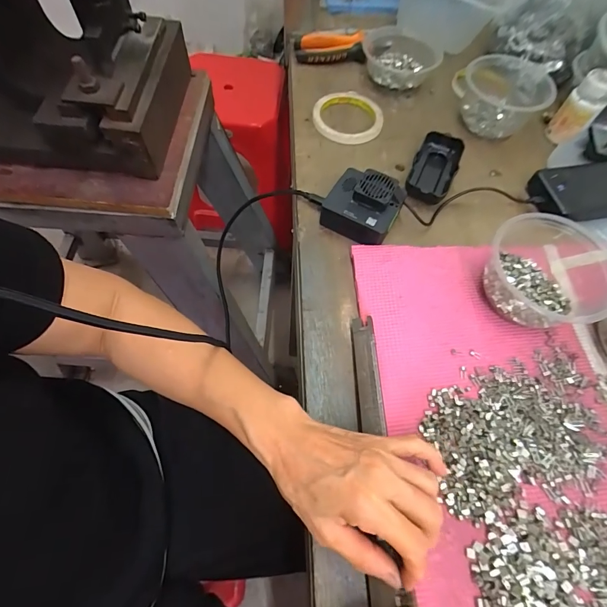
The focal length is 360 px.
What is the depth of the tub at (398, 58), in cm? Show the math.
Edges: (365, 58), (442, 58)
Physical size ≈ 11.7 cm
Size in pixels = 442 - 365 = 77 px
Depth = focal length × physical size / size in pixels = 360 × 11.7 / 77 = 54.7 cm
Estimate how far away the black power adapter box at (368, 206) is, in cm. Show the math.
Edges: (378, 171), (346, 237)
Physical size ≈ 8.4 cm
Size in pixels = √((378 - 346)² + (237 - 171)²) = 73 px
Depth = focal length × physical size / size in pixels = 360 × 8.4 / 73 = 41.4 cm
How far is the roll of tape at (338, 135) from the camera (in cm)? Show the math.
Edges: (312, 118), (383, 118)
Physical size ≈ 10.1 cm
Size in pixels = 383 - 312 = 71 px
Depth = focal length × physical size / size in pixels = 360 × 10.1 / 71 = 51.2 cm
